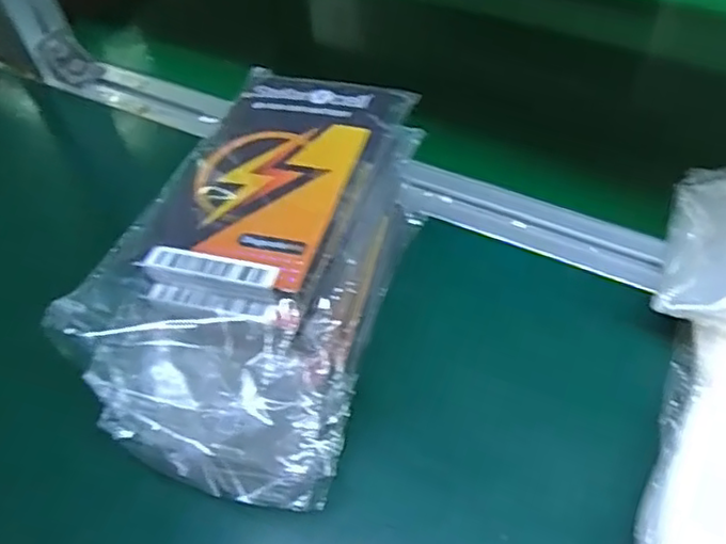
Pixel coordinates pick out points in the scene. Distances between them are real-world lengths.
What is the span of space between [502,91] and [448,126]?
0.330ft

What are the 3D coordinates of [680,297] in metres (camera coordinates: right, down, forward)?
(0.162, 0.013, 0.343)

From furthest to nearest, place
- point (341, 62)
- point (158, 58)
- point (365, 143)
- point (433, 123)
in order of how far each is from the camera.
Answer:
point (433, 123), point (341, 62), point (158, 58), point (365, 143)

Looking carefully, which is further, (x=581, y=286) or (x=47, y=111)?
(x=47, y=111)

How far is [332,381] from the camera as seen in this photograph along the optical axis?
1.081ft

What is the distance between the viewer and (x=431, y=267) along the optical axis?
0.40 m

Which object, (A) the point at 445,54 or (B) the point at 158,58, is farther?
(A) the point at 445,54

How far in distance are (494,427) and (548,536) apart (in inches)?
2.27

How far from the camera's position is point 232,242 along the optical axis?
1.002ft

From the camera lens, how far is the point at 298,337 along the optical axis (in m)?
0.30

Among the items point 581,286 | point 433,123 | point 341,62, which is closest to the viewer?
point 581,286

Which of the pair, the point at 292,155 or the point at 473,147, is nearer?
the point at 292,155

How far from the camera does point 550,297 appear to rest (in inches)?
14.79

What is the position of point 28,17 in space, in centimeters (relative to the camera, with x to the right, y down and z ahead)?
(-26.1, -19.9, 55.2)

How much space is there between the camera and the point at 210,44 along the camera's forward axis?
87.8 centimetres

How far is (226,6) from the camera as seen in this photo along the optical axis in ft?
2.83

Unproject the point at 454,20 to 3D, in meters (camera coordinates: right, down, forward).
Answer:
(0.135, -0.371, 1.011)

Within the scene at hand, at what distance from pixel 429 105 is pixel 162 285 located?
843 mm

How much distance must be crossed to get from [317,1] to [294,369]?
72.8cm

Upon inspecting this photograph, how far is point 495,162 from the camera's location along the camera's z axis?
44.85 inches

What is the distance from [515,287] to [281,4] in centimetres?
64.9

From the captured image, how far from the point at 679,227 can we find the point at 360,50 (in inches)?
27.17

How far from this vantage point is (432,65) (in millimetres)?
1048
